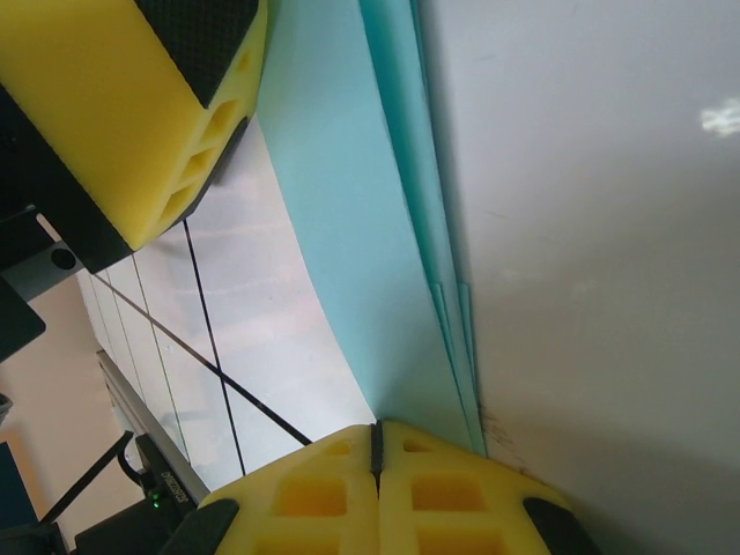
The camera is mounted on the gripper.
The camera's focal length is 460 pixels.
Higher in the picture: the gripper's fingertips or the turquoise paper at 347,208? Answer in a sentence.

The turquoise paper at 347,208 is higher in the picture.

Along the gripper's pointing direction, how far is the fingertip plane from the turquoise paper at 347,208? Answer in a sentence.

The approach depth from the fingertips to the turquoise paper at 347,208 is about 12 mm.

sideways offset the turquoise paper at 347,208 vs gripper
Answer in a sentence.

The left-right offset of the turquoise paper at 347,208 with respect to the end effector is 6 mm left.

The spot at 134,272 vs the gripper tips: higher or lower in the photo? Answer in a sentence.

The spot at 134,272 is higher in the photo.

